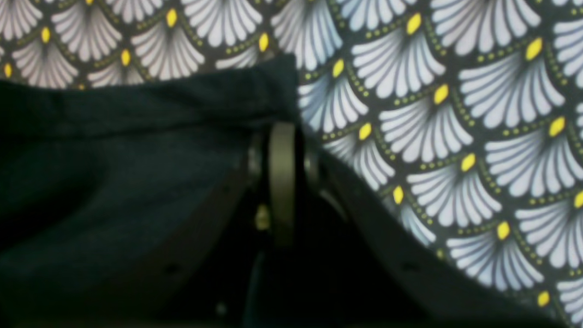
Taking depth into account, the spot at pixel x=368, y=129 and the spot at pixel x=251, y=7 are 7.7 cm apart.
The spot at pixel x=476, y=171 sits 12.8 cm from the camera.
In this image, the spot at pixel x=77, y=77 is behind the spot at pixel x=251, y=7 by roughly 2.6 cm.
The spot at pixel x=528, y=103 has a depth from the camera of 11.9 cm.
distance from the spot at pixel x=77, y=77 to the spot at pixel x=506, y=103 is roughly 21.0 cm
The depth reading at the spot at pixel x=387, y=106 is 13.0 cm.
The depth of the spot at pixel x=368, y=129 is 13.4 cm.
